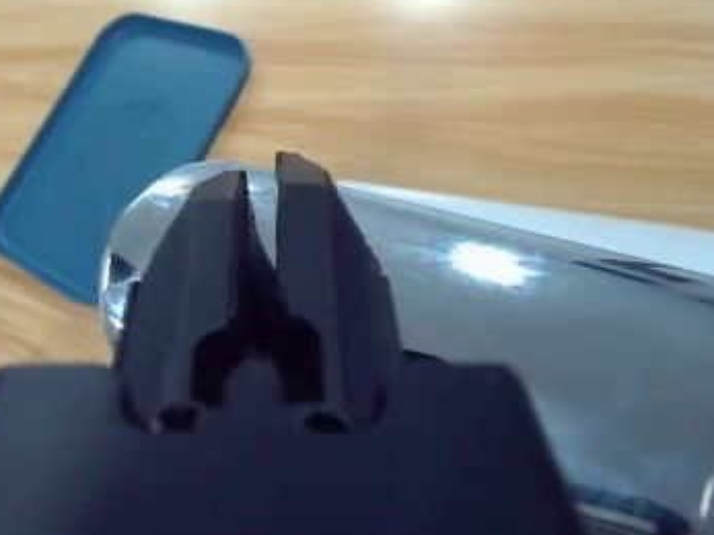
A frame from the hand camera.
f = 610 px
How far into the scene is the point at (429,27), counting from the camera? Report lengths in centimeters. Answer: It's 41.9 cm away.
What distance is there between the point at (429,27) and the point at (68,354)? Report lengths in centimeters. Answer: That's roughly 33.9 cm.
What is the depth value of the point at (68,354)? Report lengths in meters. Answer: I'd estimate 0.413 m.
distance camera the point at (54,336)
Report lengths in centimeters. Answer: Somewhere near 42.3 cm.
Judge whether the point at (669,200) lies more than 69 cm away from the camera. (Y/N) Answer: N
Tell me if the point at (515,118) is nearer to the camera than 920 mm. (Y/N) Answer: Y
